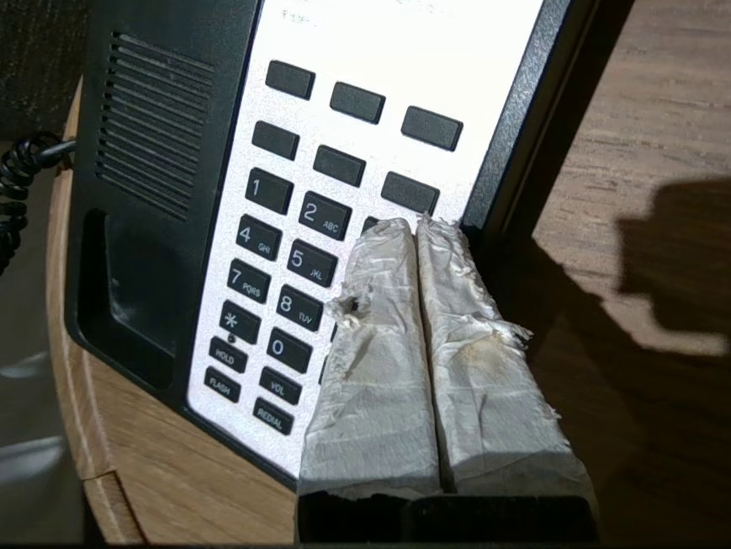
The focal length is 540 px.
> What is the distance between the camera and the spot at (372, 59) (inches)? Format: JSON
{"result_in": 5.1}
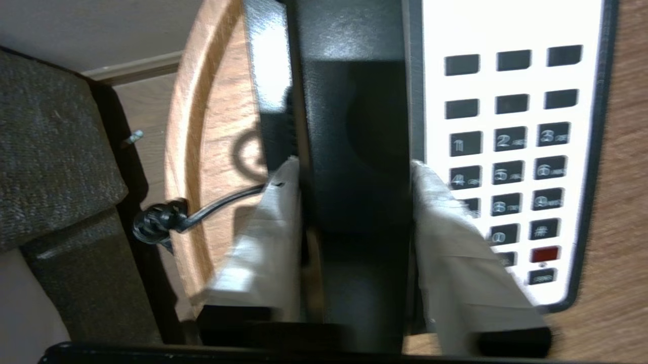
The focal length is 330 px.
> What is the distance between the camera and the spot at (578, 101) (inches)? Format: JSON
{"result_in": 5.4}
